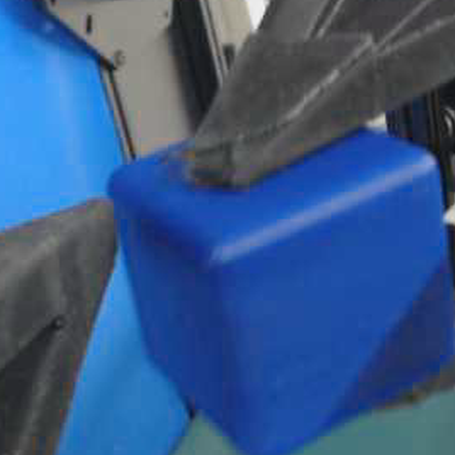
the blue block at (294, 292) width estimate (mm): 50
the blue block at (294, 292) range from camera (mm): 156
